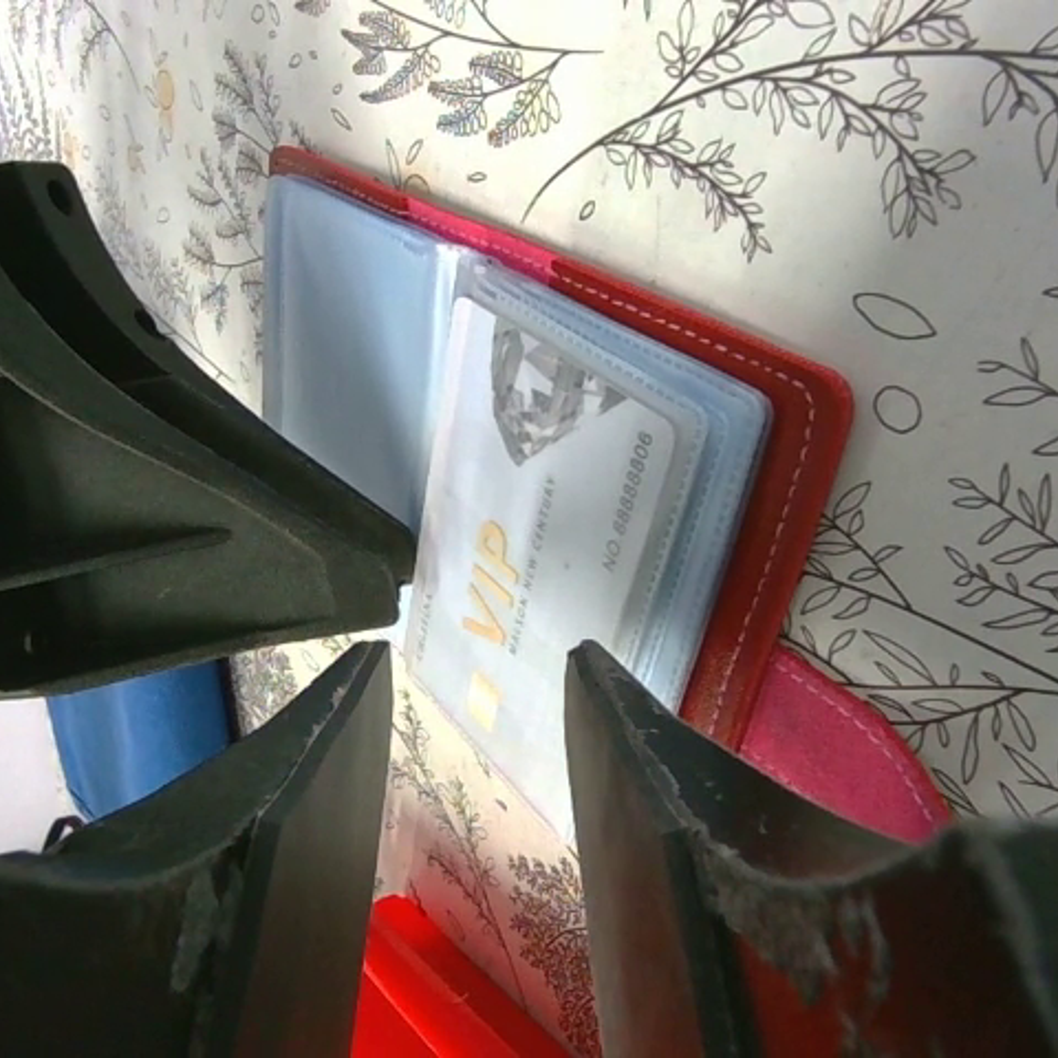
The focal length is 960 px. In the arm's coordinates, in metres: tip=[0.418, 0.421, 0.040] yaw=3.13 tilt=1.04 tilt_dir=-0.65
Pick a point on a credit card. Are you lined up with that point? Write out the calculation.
Credit card: pixel (538, 554)
Where the gripper would land if it went straight down: (587, 620)
Gap right in the picture ≈ -0.012 m
Gap up in the picture ≈ 0.009 m
Picture right, in the arm's axes = (cos(yaw), sin(yaw)) = (cos(3.13), sin(3.13)) = (-1.000, 0.012)
Picture up, in the arm's axes = (-sin(yaw), cos(yaw)) = (-0.012, -1.000)
Move = gap right · picture right + gap up · picture up = -0.012 · (-1.000, 0.012) + 0.009 · (-0.012, -1.000) = (0.012, -0.009) m
New position = tip + move = (0.418, 0.421) + (0.012, -0.009) = (0.430, 0.412) m
Distance to move = √(0.012² + (-0.009)²) = 0.015 m
Lined up (within 0.02 m)? 0.015 < 0.02, so yes
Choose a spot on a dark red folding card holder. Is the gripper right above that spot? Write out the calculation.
Dark red folding card holder: pixel (799, 472)
Where the gripper would land if it went straight down: (587, 620)
Gap right in the picture ≈ 0.034 m
Gap up in the picture ≈ 0.032 m
Picture right, in the arm's axes = (cos(yaw), sin(yaw)) = (cos(3.13), sin(3.13)) = (-1.000, 0.012)
Picture up, in the arm's axes = (-sin(yaw), cos(yaw)) = (-0.012, -1.000)
Move = gap right · picture right + gap up · picture up = 0.034 · (-1.000, 0.012) + 0.032 · (-0.012, -1.000) = (-0.034, -0.032) m
New position = tip + move = (0.418, 0.421) + (-0.034, -0.032) = (0.384, 0.389) m
Distance to move = √((-0.034)² + (-0.032)²) = 0.047 m
Lined up (within 0.02 m)? 0.047 ≥ 0.02, so no
